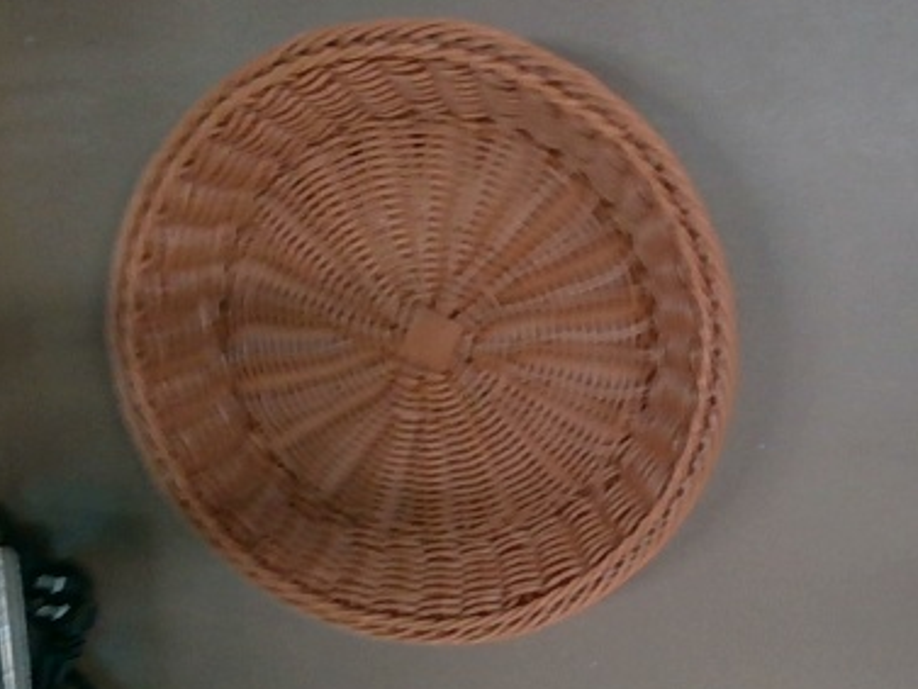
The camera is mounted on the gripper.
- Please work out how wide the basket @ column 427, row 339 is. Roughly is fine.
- Around 29 cm.
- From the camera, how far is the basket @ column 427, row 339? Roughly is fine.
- Around 48 cm.
